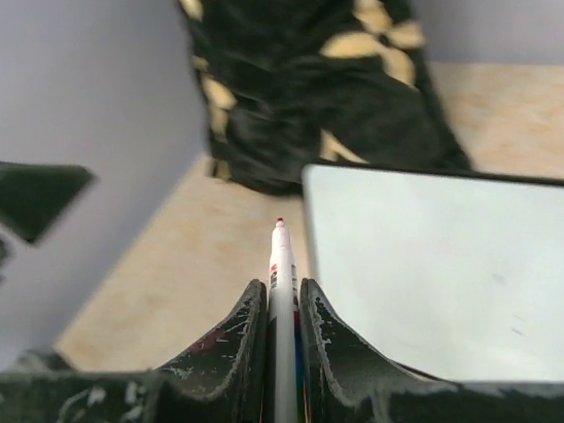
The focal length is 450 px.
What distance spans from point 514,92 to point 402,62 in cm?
18.9

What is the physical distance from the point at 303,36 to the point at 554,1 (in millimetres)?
336

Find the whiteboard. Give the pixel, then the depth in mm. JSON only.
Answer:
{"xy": [500, 275], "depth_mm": 339}

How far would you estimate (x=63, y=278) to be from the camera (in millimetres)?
771

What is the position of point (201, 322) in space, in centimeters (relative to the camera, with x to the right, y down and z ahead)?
(-11.1, 15.4, 61.5)

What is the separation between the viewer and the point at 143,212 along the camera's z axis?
0.854m

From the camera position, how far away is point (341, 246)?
1.437 feet

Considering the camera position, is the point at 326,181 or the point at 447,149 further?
the point at 447,149

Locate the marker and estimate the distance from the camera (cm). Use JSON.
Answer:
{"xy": [279, 270], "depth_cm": 15.3}

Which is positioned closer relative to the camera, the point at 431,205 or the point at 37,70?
the point at 431,205

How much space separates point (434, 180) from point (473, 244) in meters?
0.059

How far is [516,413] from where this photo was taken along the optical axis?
0.032m

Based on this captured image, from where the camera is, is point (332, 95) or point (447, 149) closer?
point (332, 95)

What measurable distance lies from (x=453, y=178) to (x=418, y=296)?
0.119m

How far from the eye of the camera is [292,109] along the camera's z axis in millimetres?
540

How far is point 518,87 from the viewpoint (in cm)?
61.6

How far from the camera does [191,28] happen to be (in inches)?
22.11

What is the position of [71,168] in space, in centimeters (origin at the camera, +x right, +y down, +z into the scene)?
(-13.2, -2.7, 28.4)

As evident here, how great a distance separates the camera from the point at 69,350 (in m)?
0.715
